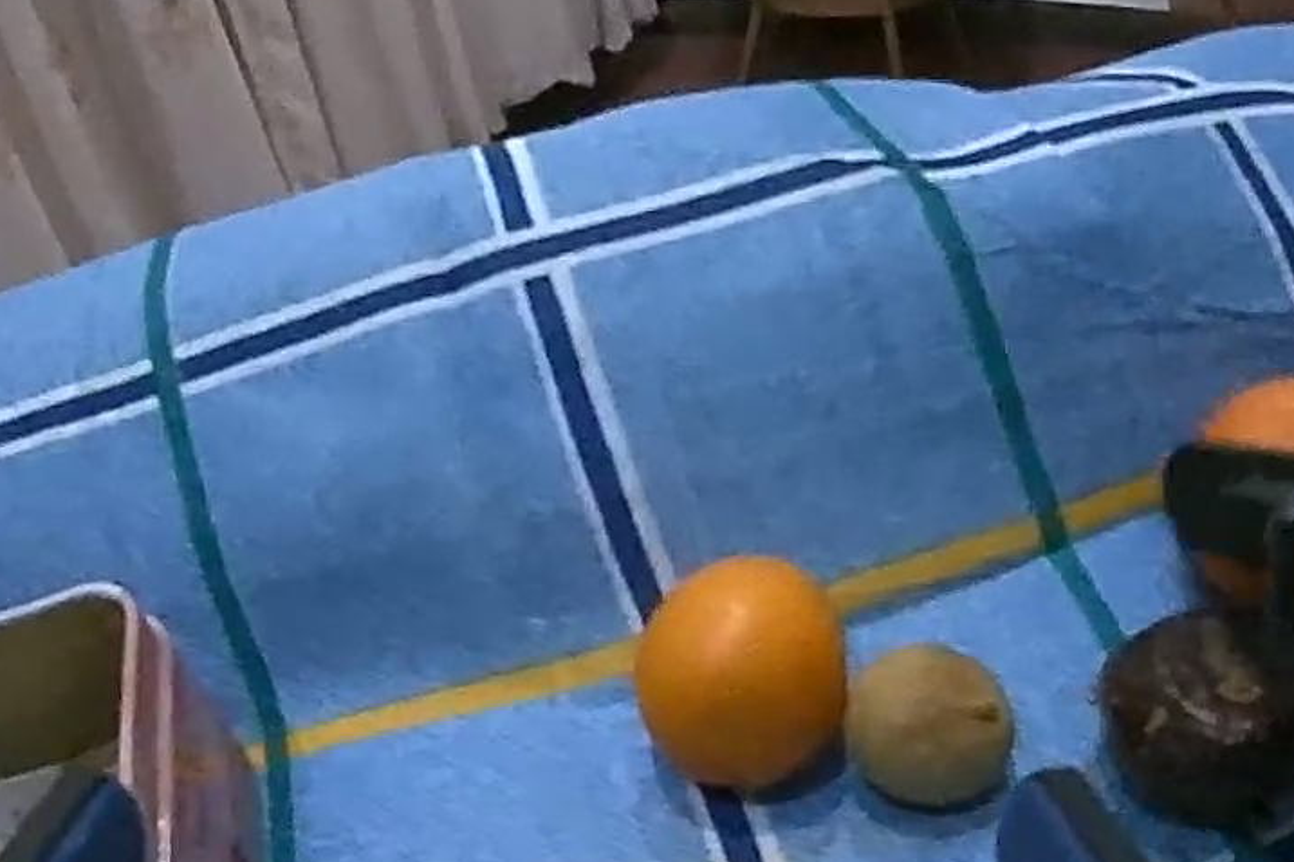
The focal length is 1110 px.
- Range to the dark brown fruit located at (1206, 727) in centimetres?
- That's 14.2 cm.
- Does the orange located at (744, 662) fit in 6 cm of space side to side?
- yep
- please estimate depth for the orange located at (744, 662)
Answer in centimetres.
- It's 16.6 cm away.
